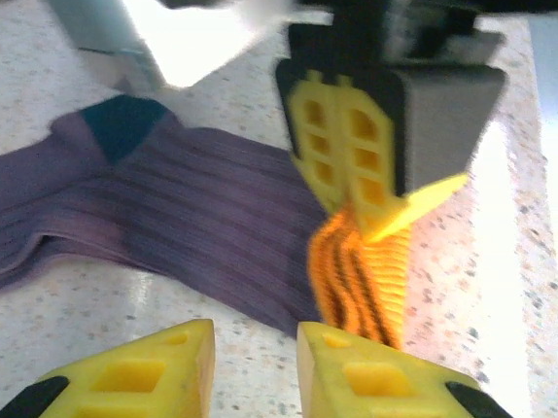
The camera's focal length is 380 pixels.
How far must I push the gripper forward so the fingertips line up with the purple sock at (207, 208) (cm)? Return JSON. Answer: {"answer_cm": 9.5}
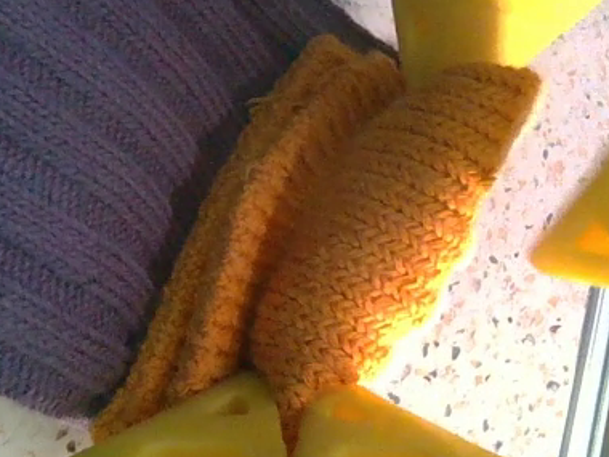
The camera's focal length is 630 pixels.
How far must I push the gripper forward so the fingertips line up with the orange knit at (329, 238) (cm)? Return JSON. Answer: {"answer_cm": 0.5}
